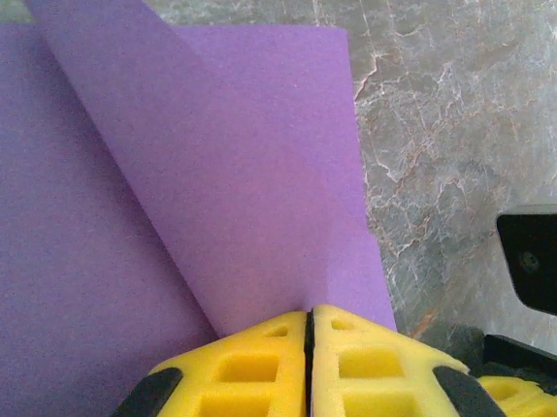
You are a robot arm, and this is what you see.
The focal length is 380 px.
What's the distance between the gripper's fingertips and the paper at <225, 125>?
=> 5.2 cm from the fingertips.
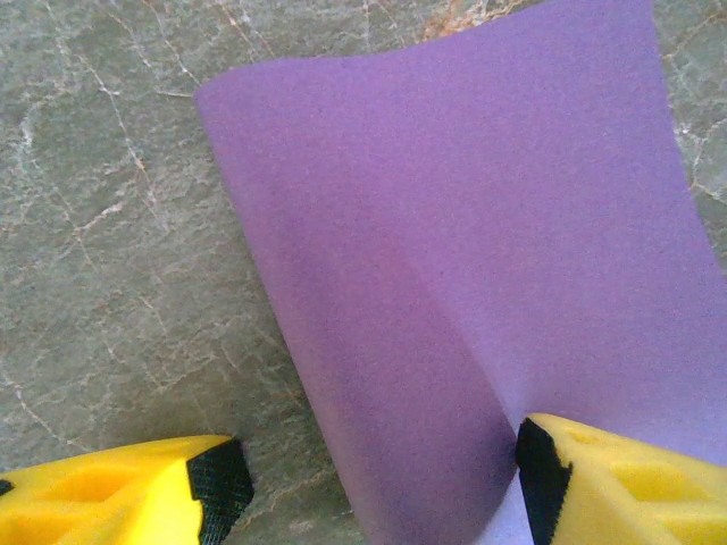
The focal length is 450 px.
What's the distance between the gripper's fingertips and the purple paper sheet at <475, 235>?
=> 4.8 cm from the fingertips.
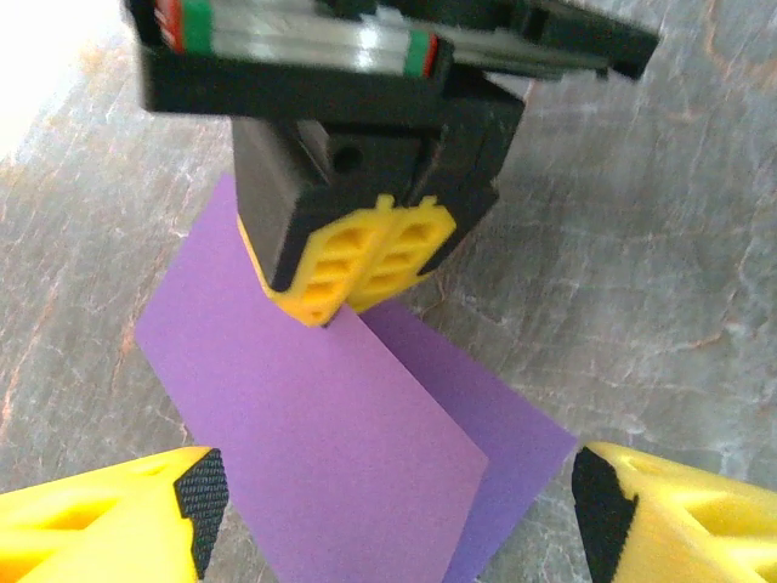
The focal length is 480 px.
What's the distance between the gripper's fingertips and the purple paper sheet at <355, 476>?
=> 5.0 cm from the fingertips.
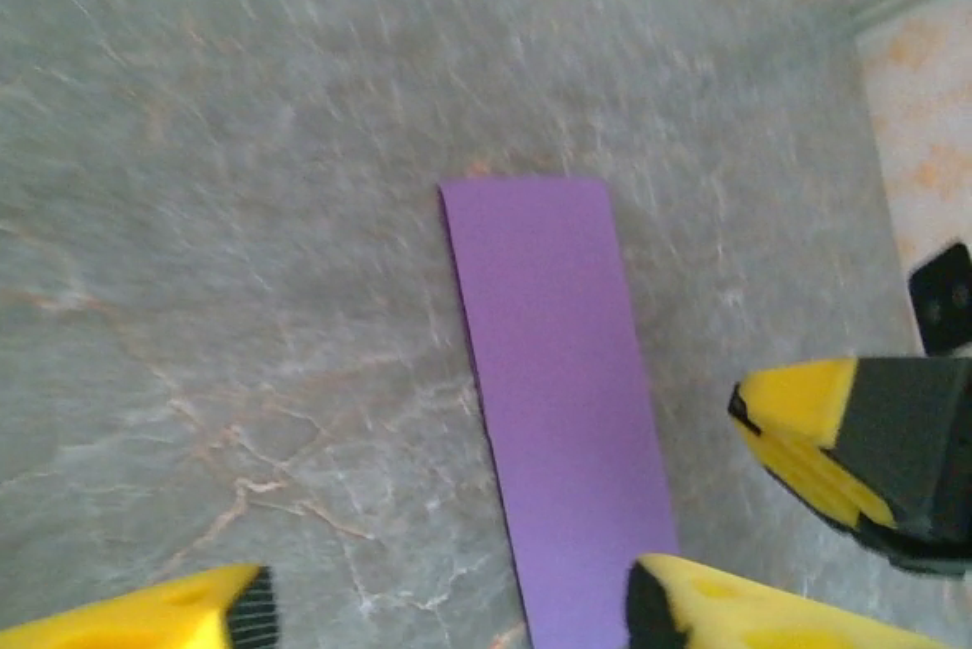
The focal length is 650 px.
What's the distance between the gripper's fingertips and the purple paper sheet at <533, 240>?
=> 20.5 cm from the fingertips.
